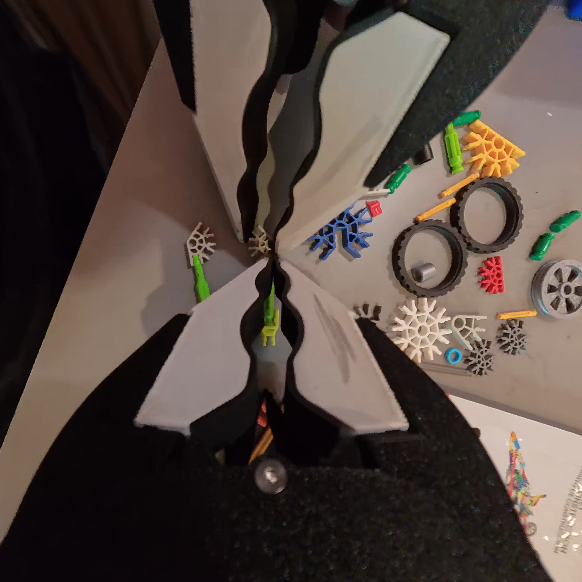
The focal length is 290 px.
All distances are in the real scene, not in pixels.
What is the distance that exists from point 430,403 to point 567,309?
0.635 feet

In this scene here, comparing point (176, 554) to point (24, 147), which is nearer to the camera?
point (176, 554)

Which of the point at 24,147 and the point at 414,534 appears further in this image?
the point at 24,147

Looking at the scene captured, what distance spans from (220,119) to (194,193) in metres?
0.06

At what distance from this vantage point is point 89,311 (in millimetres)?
137

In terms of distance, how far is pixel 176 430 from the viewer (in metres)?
0.06

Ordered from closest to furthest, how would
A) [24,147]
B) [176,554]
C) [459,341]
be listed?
[176,554]
[24,147]
[459,341]

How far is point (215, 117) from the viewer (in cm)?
9.6

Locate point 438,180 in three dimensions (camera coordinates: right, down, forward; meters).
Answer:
(0.086, -0.065, 0.175)

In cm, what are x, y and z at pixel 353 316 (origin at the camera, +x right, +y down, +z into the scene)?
(2.1, 0.9, 9.9)

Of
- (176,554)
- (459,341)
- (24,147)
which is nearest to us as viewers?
(176,554)

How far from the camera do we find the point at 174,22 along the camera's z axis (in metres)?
0.08

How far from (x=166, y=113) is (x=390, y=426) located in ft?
0.54

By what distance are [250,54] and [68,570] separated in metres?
0.12

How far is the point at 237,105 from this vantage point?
9.1 centimetres

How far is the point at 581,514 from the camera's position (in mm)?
202

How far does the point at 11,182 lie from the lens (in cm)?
13.2

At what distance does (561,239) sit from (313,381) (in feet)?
0.70

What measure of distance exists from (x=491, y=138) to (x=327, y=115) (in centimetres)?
14.3

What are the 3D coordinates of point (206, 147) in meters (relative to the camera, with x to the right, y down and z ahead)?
(-0.032, -0.054, 0.105)

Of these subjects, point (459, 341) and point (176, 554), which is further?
point (459, 341)

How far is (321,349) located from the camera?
84mm

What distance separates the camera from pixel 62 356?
13.5cm
